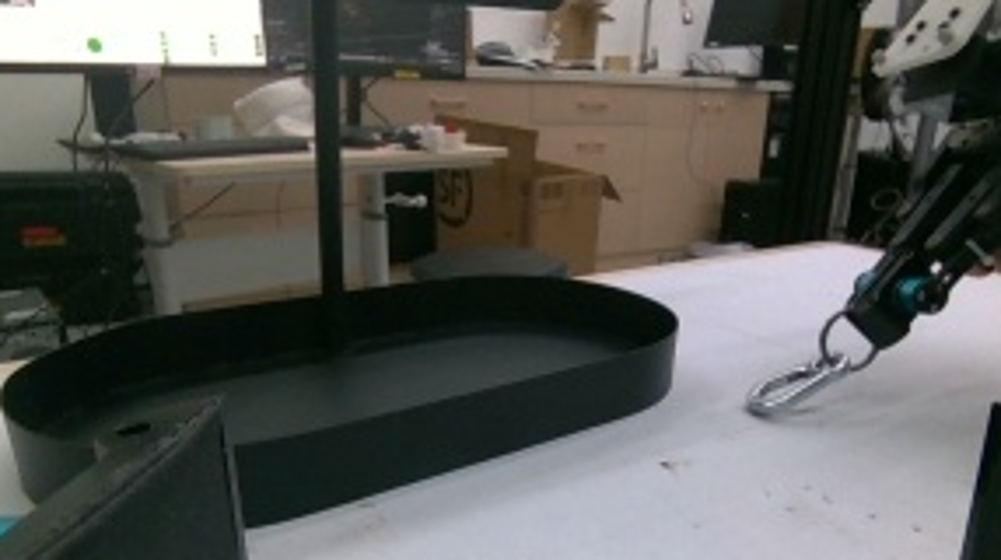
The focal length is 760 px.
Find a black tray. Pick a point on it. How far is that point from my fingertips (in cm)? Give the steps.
Where the fingertips would meet: pixel (589, 438), depth ≈ 11.4 cm
Black tray: pixel (477, 365), depth ≈ 39.6 cm
Ahead = object depth − fingertip depth = 39.6 − 11.4 = 28.2 cm
Right of the fingertips ≈ -3.4 cm
Down from the fingertips ≈ -1.9 cm
Straight-line distance = √(ahead² + right² + down²) = √(28.2² + (-3.4)² + (-1.9)²) = 28.5 cm
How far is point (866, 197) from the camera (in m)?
3.637
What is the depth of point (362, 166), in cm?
153.6
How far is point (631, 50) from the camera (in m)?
3.291
